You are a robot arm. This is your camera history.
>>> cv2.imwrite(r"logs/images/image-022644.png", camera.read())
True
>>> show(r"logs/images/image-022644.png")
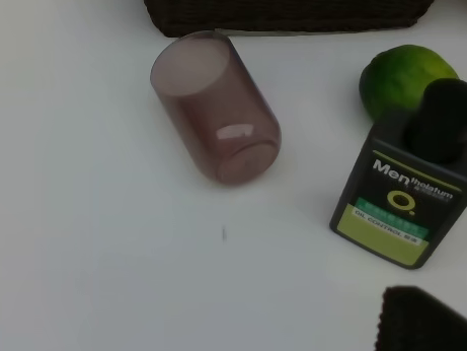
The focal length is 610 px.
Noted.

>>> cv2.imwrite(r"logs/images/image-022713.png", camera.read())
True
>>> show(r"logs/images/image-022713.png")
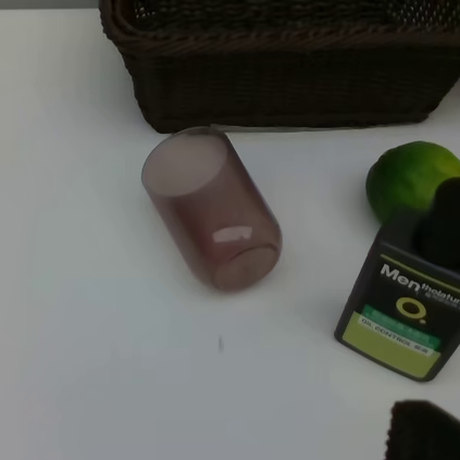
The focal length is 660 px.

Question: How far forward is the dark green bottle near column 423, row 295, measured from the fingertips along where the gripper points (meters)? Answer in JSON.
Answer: {"value_m": 0.205}

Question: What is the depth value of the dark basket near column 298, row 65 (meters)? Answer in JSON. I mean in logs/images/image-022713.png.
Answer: {"value_m": 0.471}

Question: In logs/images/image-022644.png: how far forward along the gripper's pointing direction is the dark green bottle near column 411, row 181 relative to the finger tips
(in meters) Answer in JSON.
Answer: {"value_m": 0.204}

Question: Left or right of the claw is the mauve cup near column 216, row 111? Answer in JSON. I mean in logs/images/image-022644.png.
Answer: {"value": "right"}

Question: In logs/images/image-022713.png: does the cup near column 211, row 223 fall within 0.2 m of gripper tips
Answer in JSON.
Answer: {"value": false}

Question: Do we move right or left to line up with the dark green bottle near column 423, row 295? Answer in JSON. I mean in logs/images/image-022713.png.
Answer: {"value": "right"}

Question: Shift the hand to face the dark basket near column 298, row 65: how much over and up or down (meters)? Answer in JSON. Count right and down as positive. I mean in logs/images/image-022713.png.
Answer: {"right_m": 0.096, "down_m": -0.022}

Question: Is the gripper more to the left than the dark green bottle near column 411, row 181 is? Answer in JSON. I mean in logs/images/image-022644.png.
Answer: {"value": true}

